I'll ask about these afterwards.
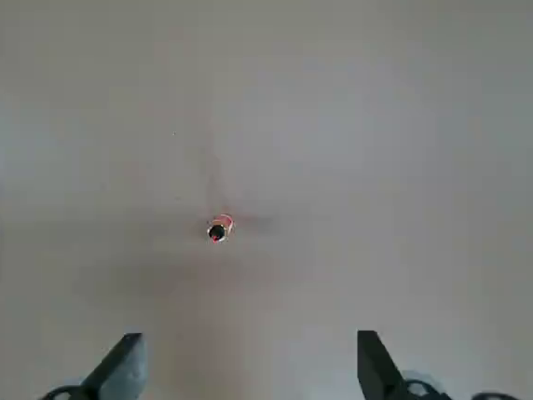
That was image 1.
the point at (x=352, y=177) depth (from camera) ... 63.8 centimetres.
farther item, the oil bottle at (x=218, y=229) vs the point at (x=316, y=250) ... The point at (x=316, y=250).
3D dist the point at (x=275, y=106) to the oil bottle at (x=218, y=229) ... 23.5 centimetres.
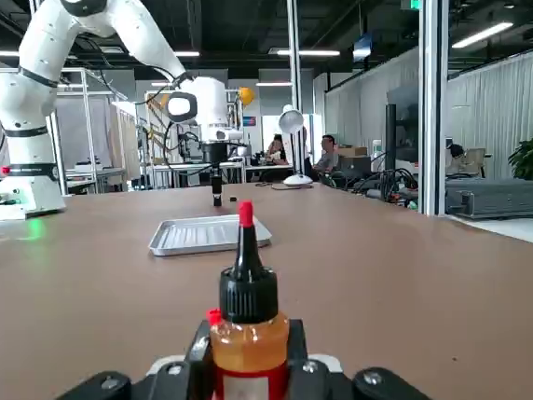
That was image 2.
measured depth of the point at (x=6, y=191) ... 102.6 centimetres.
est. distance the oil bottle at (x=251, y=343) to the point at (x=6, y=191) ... 116.4 centimetres.
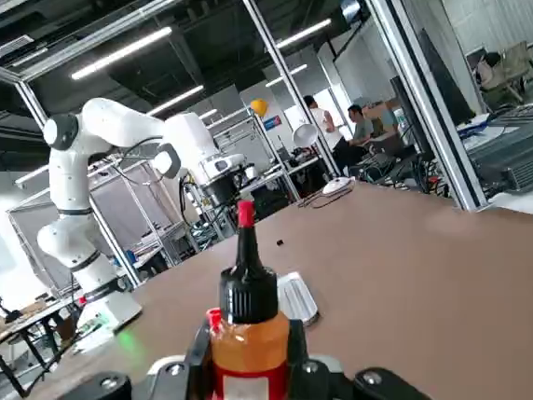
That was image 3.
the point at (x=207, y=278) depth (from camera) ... 124.3 centimetres.
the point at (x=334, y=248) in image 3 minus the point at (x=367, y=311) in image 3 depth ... 34.8 centimetres.
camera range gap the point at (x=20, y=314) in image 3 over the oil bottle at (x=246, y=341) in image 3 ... 315.2 centimetres.
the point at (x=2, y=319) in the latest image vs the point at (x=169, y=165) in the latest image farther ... The point at (x=2, y=319) in the latest image.
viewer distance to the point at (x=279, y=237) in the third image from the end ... 64.8 centimetres.
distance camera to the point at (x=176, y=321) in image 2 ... 33.4 centimetres.
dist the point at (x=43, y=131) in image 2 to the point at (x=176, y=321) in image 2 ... 98.2 centimetres.
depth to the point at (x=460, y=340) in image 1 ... 66.3 centimetres.
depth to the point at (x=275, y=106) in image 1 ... 62.7 centimetres.
